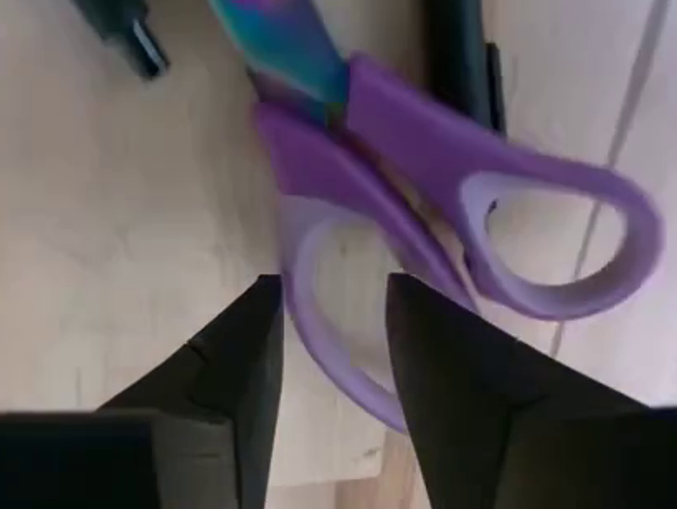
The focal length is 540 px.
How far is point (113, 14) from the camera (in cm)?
9.2
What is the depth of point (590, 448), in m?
0.046
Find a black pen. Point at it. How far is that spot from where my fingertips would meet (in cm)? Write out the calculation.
Where the fingertips would meet: at (347, 307), depth ≈ 10.9 cm
Black pen: at (459, 52), depth ≈ 10.2 cm
Forward = object depth - fingertip depth = 10.2 - 10.9 = -0.7 cm
Right of the fingertips ≈ 2.1 cm
Down from the fingertips ≈ -5.0 cm
Total distance = sqrt(forward^2 + right^2 + down^2) = sqrt((-0.7)^2 + 2.1^2 + (-5.0)^2) = 5.5 cm
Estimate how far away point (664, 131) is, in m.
0.127
